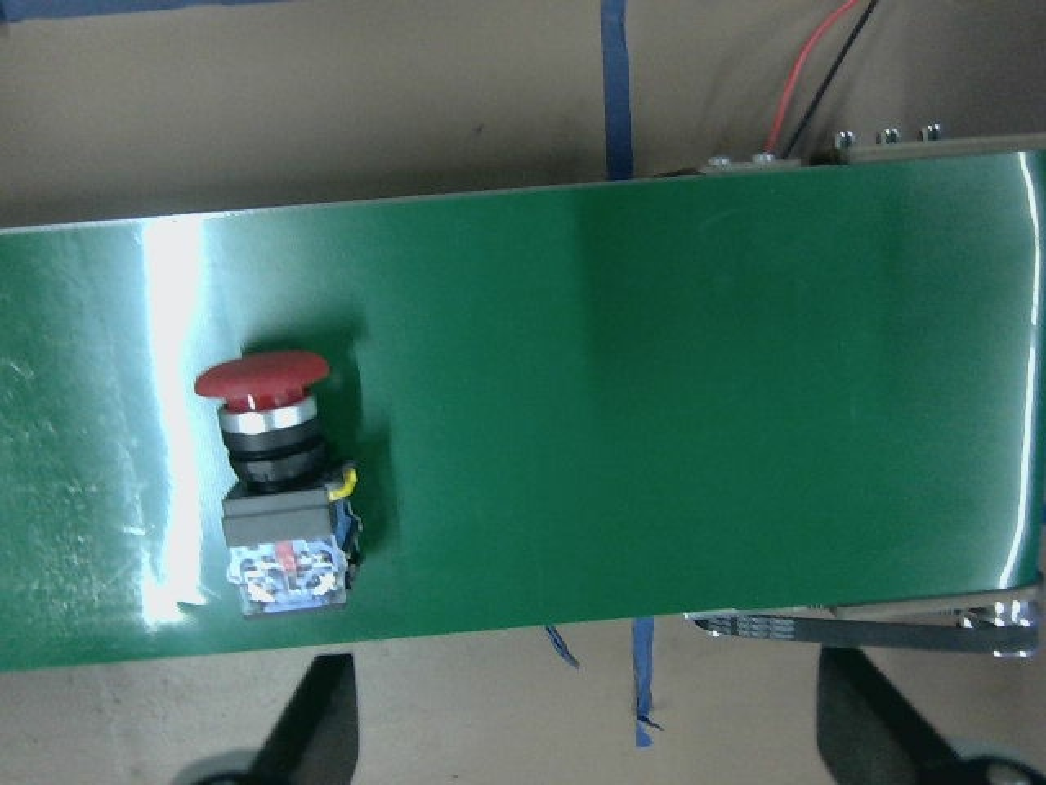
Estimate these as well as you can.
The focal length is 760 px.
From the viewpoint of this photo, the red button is 22.7 centimetres away.
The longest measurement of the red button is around 3.9 centimetres.
